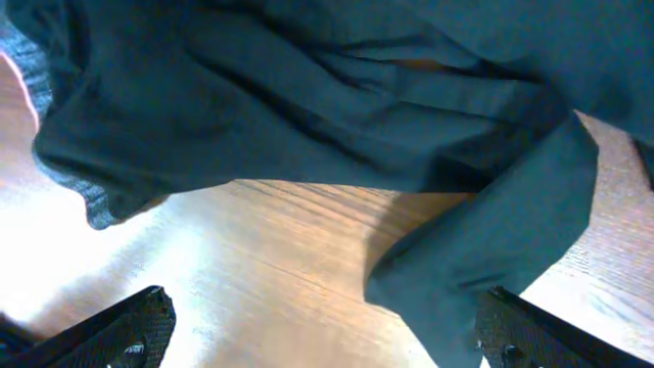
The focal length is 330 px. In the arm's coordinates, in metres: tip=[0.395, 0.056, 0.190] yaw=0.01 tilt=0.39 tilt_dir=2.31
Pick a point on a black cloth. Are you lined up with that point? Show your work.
Black cloth: at (217, 91)
Spot straight below the gripper: (385, 192)
Offset right in the picture ≈ -0.151 m
Offset up in the picture ≈ 0.086 m
Picture right, in the arm's axes = (cos(yaw), sin(yaw)) = (cos(0.01), sin(0.01)) = (1.000, 0.010)
Picture up, in the arm's axes = (-sin(yaw), cos(yaw)) = (-0.010, 1.000)
Move = offset right × picture right + offset up × picture up = -0.151 × (1.000, 0.010) + 0.086 × (-0.010, 1.000) = (-0.152, 0.084) m
Goal = tip + move = (0.395, 0.056) + (-0.152, 0.084) = (0.243, 0.140) m
Length of the move = √((-0.152)² + 0.084²) = 0.174 m
Lined up (within 0.02 m)? 0.174 ≥ 0.02, so no
